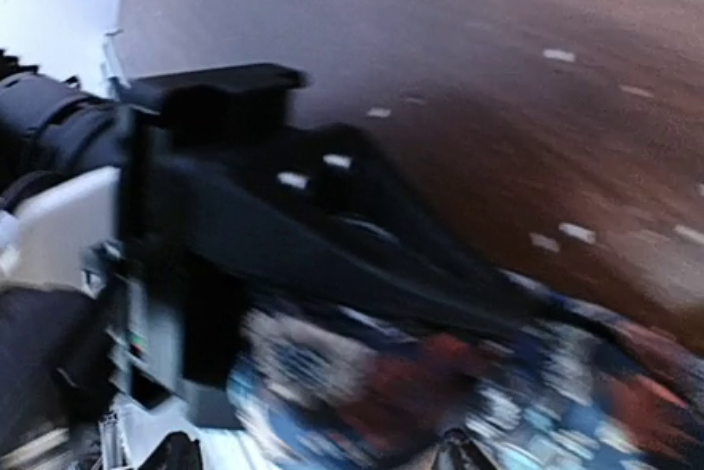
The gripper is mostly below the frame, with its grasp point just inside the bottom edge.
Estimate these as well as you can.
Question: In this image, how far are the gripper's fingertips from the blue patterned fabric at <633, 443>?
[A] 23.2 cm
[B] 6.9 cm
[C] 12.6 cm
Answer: B

